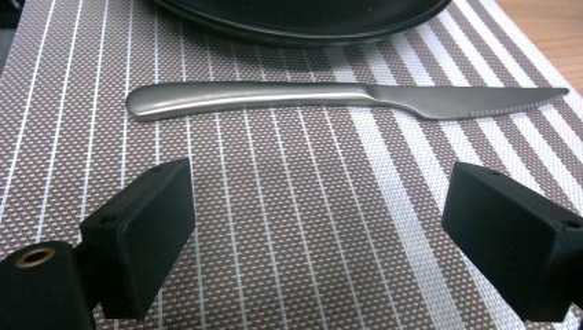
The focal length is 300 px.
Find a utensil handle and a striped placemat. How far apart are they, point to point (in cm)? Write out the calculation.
Utensil handle: at (161, 101), depth ~ 13.3 cm
Striped placemat: at (321, 250), depth ~ 11.1 cm
Difference in the image plane ~ 9.2 cm
Depth difference = 13.3 - 11.1 = 2.2 cm
Straight-line distance = sqrt(difference in the image plane**2 + depth difference**2) = sqrt(9.2**2 + 2.2**2) = 9.5 cm
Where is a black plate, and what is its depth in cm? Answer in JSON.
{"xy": [304, 30], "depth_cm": 13.7}
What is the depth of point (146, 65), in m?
0.146
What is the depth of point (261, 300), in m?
0.100
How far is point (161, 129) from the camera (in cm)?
12.8
